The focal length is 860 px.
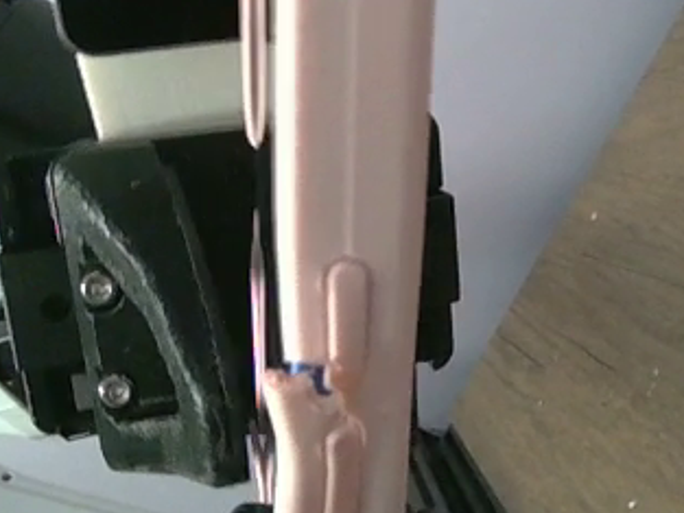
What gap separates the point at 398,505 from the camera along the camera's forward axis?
0.076m

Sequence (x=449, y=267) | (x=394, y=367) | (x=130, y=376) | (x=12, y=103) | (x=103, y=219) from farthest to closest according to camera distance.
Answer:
(x=12, y=103), (x=449, y=267), (x=130, y=376), (x=103, y=219), (x=394, y=367)

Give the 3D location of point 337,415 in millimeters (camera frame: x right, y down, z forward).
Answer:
(0, 13, 72)

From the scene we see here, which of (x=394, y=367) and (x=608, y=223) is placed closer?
(x=394, y=367)

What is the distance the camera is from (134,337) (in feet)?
0.563

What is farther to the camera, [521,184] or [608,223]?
[521,184]

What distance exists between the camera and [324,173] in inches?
2.62

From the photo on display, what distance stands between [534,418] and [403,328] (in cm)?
55.3

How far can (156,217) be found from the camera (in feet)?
0.479

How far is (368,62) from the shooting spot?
2.55 inches

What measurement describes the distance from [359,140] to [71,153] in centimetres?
11.1

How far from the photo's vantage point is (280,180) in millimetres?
68

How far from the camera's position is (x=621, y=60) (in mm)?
760

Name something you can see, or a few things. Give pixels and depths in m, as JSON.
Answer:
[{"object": "pink phone case", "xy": [342, 55], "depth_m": 0.064}]

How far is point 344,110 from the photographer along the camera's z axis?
6.5cm

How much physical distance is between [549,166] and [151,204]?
664 millimetres

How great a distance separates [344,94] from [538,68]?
726mm

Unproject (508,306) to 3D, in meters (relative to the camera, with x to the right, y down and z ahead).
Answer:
(0.154, 0.047, 0.797)
